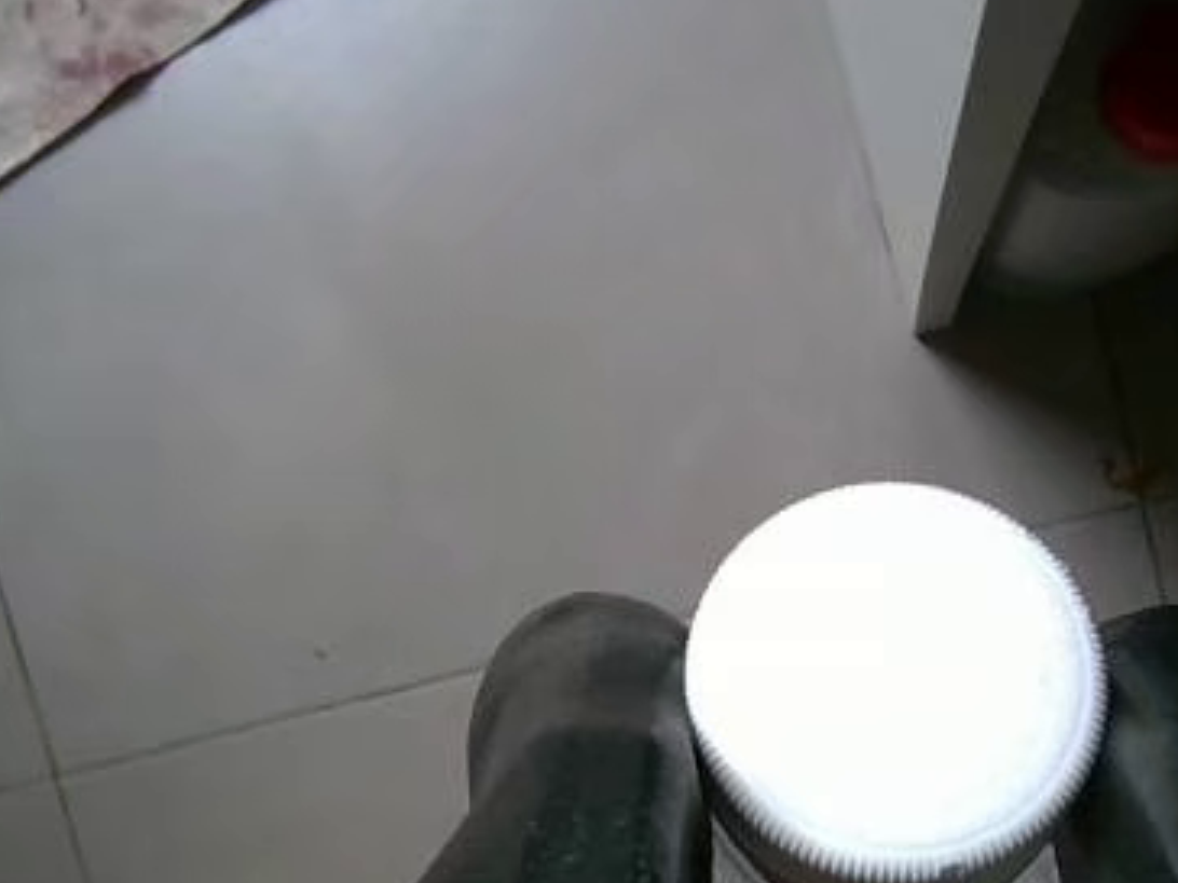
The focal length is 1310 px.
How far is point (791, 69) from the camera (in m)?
0.616
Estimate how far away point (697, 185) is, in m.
0.626
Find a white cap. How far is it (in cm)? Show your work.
Location: (891, 648)
Endpoints: (705, 755), (1098, 646)
Apparent size = √((1098 - 705)² + (755 - 646)²) = 408 px
True size ≈ 2.6 cm
Depth = focal length · true size / apparent size = 1310 · 2.6 / 408 = 8.3 cm
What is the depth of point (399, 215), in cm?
64.5
